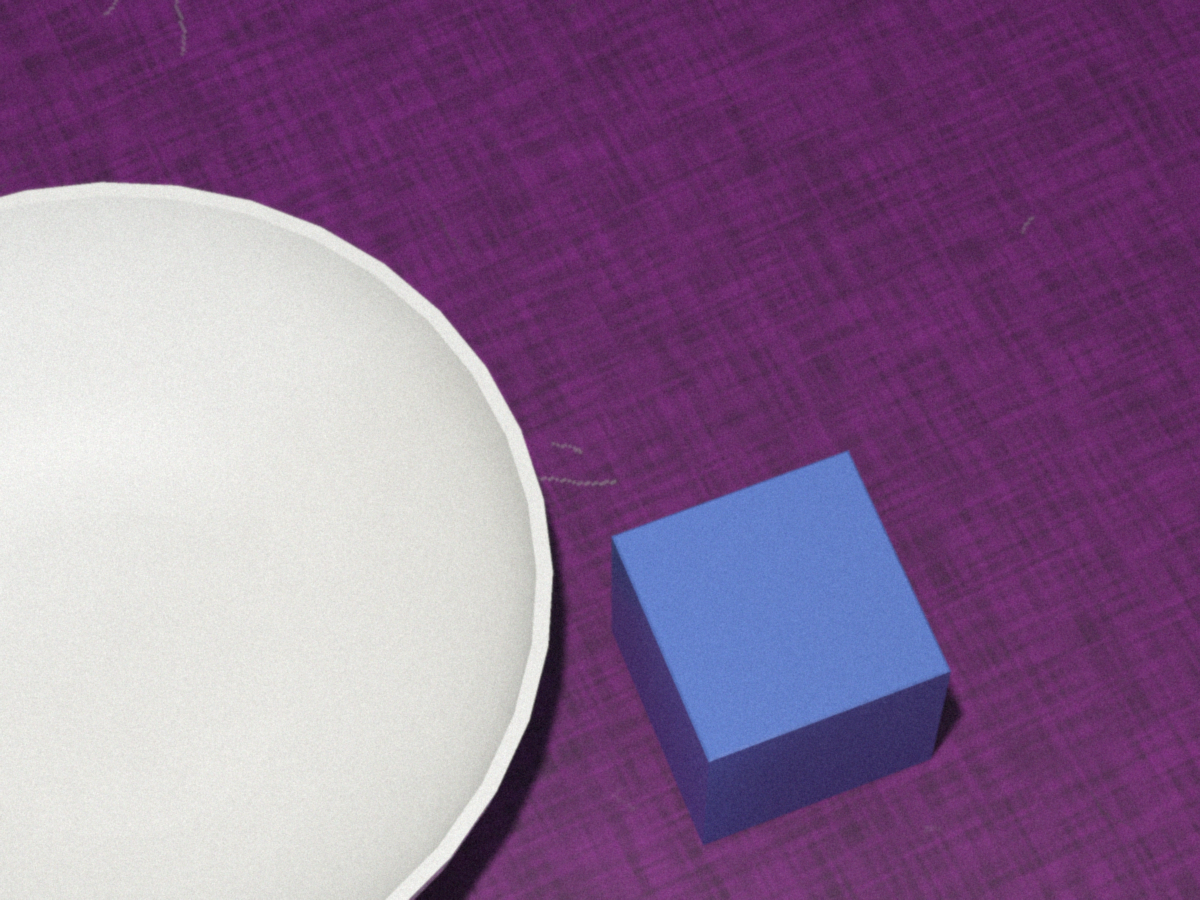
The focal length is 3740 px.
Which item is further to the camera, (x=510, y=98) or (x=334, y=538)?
(x=510, y=98)

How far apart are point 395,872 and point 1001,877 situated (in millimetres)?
121

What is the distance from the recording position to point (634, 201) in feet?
2.616

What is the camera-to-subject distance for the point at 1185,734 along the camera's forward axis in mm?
747

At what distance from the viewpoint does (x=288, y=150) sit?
80.3 centimetres

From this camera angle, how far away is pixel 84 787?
738mm

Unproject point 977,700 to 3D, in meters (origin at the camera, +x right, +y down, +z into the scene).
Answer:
(0.076, 0.050, 0.750)

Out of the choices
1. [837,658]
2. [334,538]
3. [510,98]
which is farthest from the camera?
[510,98]

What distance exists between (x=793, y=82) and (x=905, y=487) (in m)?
0.098

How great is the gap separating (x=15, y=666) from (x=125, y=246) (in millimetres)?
87

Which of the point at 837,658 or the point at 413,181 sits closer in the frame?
the point at 837,658

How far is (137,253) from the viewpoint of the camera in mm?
756

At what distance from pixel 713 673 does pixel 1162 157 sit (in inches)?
6.95

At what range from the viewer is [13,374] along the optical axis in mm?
763

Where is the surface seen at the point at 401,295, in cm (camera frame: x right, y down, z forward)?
(-3.9, -3.0, 73.4)

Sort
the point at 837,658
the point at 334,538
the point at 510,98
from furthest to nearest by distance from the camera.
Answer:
the point at 510,98 → the point at 334,538 → the point at 837,658

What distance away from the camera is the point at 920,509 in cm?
76.7

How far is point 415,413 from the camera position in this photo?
0.748 m

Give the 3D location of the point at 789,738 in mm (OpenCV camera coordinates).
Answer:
(35, 54, 699)

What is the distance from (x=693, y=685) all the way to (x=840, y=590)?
0.111ft

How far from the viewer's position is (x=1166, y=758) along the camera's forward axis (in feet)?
2.443

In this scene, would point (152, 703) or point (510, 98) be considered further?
point (510, 98)

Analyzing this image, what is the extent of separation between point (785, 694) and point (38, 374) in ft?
0.573
